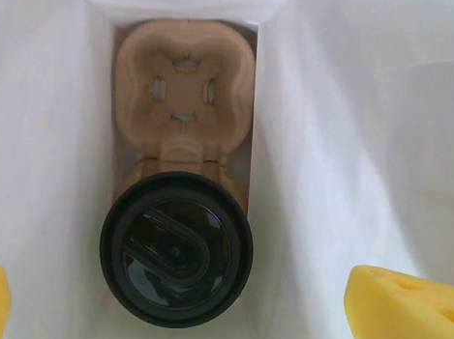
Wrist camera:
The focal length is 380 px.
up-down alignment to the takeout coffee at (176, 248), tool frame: Down by 0.08 m.
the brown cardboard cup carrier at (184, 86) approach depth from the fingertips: 0.24 m.
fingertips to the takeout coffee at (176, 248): 0.13 m.
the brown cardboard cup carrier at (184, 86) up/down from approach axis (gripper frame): Down by 0.03 m.
